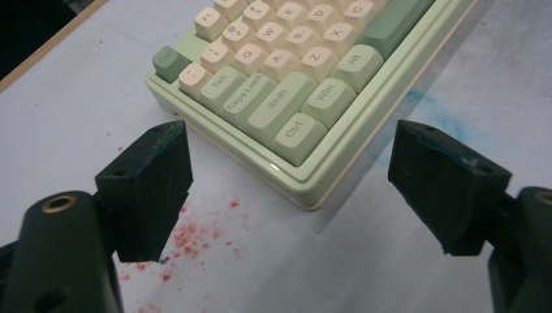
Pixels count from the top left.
### What is the Euclidean distance between the spot at (x=12, y=104) and the keyboard at pixel (x=274, y=98), in meters?
Straight-line distance, the spot at (x=12, y=104) to the keyboard at pixel (x=274, y=98): 0.316 metres.

### Find the distance between the keyboard at pixel (x=274, y=98) and the camera. Measure in meters.
The keyboard at pixel (x=274, y=98) lies at roughly 0.140 metres from the camera.

### farther from camera: the spot at (x=337, y=172) or the spot at (x=188, y=86)?
Comparing the spot at (x=337, y=172) with the spot at (x=188, y=86), the object at greater depth is the spot at (x=188, y=86).

### From the viewpoint of this shot, is the spot at (x=86, y=115) under 0.1 metres away? Return a boolean.
false

### How far does the camera sit from the spot at (x=168, y=221), in meters?
The distance between the lens and the spot at (x=168, y=221) is 0.086 metres.

### What is the distance between the camera and the spot at (x=125, y=39), in meters?
The spot at (x=125, y=39) lies at roughly 0.286 metres from the camera.

### Q: distance between the spot at (x=86, y=115) and the spot at (x=270, y=64), in meters?
The distance of the spot at (x=86, y=115) from the spot at (x=270, y=64) is about 0.184 metres.

